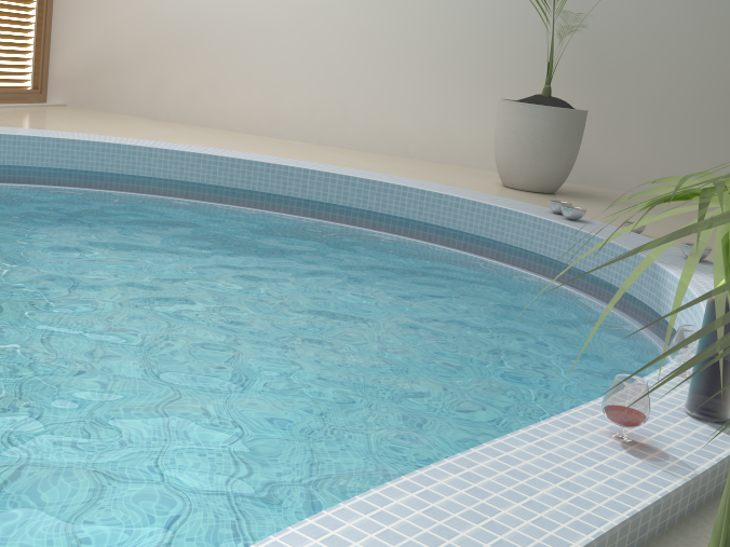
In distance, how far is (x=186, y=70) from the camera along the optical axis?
8.86 m

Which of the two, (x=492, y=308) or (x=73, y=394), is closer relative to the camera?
(x=73, y=394)

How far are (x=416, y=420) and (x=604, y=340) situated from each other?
156cm

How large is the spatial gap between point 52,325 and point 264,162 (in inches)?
119

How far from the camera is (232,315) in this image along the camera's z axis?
3.88 m

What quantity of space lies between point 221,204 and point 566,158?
101 inches

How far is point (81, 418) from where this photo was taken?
2677 millimetres

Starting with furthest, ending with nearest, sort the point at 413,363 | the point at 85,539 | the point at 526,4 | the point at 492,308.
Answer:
the point at 526,4, the point at 492,308, the point at 413,363, the point at 85,539

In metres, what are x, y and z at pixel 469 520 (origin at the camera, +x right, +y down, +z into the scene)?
(0.18, 0.42, 1.67)

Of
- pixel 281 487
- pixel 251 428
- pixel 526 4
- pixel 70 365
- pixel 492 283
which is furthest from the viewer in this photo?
pixel 526 4

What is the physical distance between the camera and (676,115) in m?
7.85

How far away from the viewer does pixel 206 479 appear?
2.42 metres

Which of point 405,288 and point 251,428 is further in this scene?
point 405,288

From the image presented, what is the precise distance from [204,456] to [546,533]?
1.15 metres

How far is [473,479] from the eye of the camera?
1837mm

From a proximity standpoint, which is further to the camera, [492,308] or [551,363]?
[492,308]

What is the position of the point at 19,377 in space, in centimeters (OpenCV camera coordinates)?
(-106, 32, 291)

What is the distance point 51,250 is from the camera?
452 cm

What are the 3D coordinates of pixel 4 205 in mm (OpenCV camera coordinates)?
(-2080, -392, 5417)

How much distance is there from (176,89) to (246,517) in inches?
284

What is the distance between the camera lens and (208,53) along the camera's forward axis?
345 inches

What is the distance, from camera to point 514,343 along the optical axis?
13.3 ft

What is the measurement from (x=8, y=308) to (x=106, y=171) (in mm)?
2845
